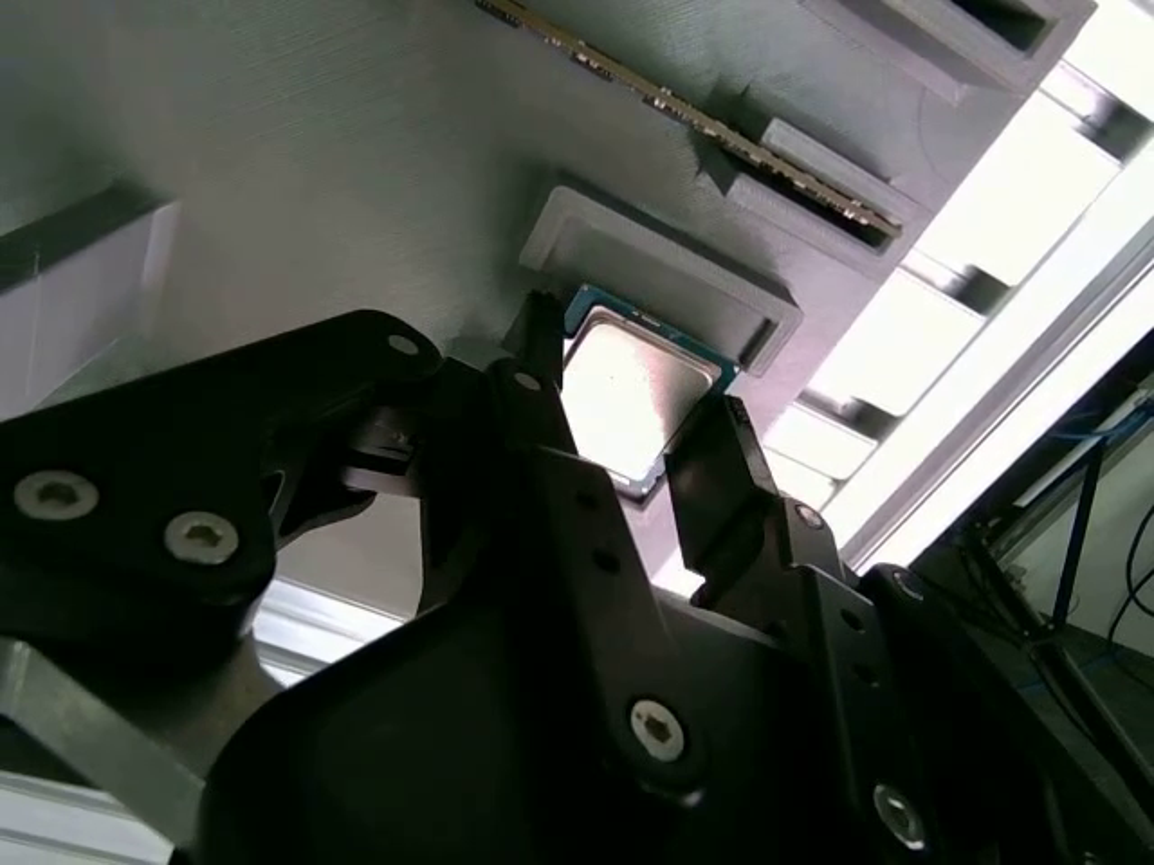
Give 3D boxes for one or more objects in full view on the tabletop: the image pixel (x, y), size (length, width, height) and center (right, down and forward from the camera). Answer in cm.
- gray plastic holder: [738, 182]; [3.5, 1.5, 3.1]; [4.2, -4.7, 13.4] cm

